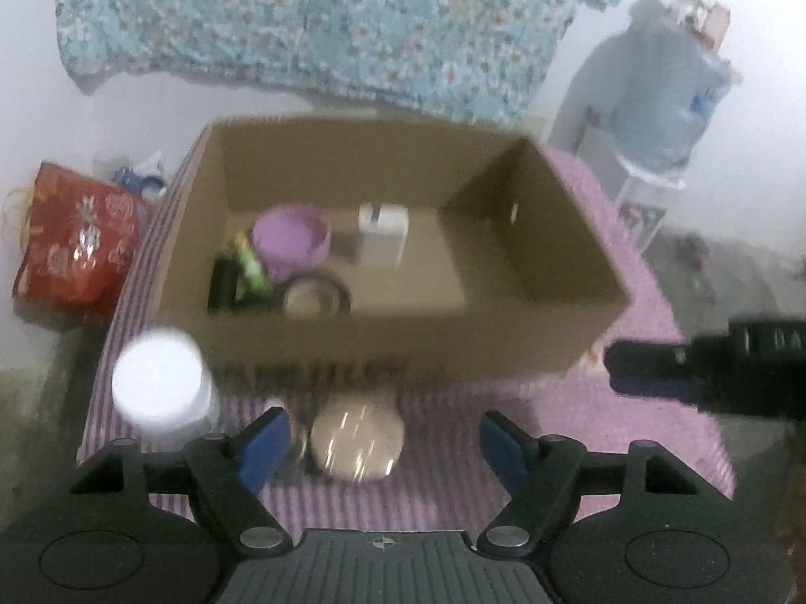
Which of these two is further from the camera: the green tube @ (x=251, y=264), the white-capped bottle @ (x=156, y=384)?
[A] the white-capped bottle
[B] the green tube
B
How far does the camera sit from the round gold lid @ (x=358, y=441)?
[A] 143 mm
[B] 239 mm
B
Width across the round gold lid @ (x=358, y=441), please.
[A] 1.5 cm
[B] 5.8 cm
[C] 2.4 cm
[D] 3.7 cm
B
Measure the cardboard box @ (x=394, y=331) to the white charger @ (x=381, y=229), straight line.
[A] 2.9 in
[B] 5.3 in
B
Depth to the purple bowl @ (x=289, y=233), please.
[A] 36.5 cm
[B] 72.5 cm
A
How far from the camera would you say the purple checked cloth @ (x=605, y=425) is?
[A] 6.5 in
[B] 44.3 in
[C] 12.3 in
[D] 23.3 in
C
